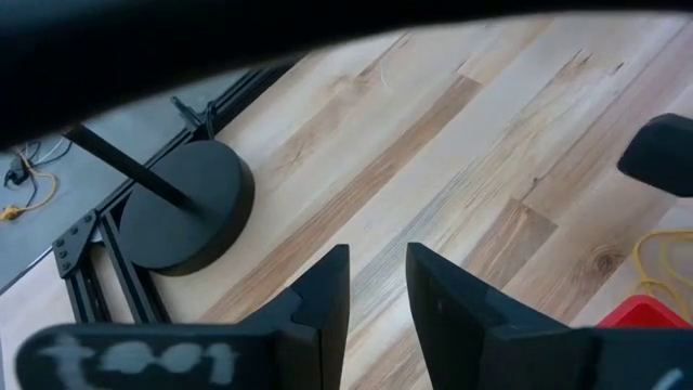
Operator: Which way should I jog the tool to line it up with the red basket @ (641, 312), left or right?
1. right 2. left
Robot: 1
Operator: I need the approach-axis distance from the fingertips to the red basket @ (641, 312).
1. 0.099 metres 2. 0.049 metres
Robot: 2
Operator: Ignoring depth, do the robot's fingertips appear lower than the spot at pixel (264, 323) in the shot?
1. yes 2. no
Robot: 2
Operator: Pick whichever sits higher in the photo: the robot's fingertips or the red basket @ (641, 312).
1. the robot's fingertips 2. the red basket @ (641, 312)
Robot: 1
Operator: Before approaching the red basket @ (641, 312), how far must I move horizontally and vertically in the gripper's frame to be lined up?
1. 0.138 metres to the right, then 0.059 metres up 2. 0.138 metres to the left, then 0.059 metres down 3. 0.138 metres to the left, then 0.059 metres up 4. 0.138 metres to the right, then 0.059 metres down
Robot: 4
